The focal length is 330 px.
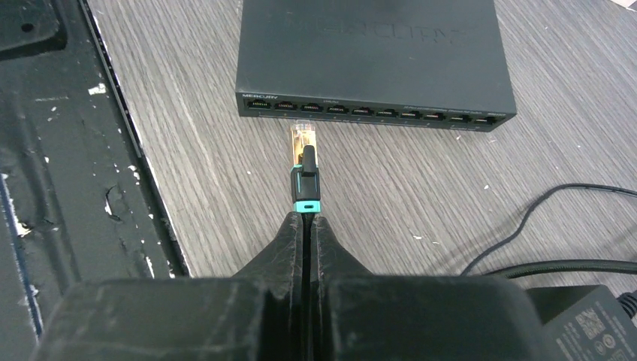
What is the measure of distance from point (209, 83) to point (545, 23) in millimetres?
251

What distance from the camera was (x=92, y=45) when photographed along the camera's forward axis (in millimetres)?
190

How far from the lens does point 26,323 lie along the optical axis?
0.142 meters

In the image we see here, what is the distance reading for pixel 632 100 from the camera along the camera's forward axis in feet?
0.757

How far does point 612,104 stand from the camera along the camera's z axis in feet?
0.745

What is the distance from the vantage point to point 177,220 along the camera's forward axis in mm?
166

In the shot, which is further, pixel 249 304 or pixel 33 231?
pixel 33 231

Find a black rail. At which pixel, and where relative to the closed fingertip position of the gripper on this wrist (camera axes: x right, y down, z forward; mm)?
(46, 189), offset (-133, -16, 13)

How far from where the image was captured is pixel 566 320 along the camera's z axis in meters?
0.132

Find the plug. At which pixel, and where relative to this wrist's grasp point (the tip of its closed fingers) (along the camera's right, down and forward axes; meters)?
(304,161), offset (-0.001, -0.028, -0.008)

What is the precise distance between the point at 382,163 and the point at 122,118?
0.149 meters

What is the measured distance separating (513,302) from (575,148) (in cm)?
23.7

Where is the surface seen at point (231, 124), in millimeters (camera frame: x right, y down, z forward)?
(-48, -34, 186)

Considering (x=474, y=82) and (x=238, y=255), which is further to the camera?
(x=474, y=82)

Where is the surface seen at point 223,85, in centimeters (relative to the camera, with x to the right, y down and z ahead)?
(-5.4, -5.9, 19.3)

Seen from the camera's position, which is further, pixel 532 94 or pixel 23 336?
pixel 532 94

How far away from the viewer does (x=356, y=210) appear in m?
0.180

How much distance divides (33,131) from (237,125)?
0.106 m

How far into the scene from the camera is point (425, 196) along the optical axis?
7.39 inches
